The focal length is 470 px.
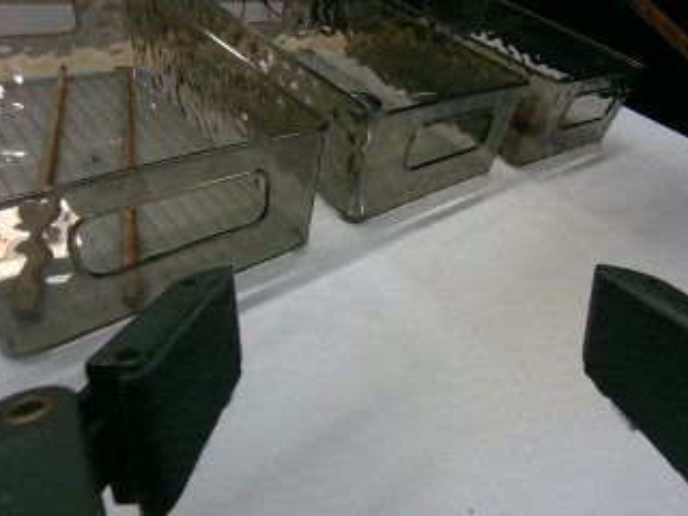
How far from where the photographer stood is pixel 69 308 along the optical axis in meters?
0.193

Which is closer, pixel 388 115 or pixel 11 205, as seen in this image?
pixel 11 205

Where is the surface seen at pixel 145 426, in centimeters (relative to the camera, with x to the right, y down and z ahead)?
(-2.7, 2.3, 6.5)

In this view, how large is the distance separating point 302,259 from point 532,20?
392mm

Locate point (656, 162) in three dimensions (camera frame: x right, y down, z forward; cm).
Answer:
(31.5, -9.6, 44.7)

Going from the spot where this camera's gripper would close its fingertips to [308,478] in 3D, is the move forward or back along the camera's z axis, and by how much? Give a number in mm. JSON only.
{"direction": "forward", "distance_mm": 65}

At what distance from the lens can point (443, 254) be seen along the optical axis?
288 mm

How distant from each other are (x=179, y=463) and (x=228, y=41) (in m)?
0.320

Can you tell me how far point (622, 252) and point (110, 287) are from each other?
31.9 cm

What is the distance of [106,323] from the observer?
0.210 meters

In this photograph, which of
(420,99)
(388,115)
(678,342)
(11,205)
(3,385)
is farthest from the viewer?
(420,99)

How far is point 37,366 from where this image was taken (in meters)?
0.195

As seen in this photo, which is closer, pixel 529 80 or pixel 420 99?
pixel 529 80

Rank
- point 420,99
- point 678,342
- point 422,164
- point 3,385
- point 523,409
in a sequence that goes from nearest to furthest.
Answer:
point 678,342 < point 3,385 < point 523,409 < point 422,164 < point 420,99

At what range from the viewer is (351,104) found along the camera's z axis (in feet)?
0.823

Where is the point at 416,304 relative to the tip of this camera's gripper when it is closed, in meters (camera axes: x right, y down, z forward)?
(0.022, 0.018, 0.141)

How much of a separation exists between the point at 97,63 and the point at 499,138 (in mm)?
324

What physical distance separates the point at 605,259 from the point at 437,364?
16.8cm

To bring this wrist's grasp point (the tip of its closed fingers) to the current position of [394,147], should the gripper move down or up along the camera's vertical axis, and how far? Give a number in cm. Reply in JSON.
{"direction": "up", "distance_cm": 7.1}

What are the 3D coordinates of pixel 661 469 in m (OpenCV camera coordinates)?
(0.143, 0.095, 0.199)

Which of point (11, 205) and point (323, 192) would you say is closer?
point (11, 205)

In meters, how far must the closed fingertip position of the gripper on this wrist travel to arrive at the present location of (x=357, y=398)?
0.108

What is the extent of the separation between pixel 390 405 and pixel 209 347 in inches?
5.43

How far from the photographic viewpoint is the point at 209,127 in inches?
12.92

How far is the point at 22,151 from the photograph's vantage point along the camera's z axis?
29.5 centimetres

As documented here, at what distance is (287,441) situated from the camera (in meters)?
0.187

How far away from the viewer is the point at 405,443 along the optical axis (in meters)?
0.193
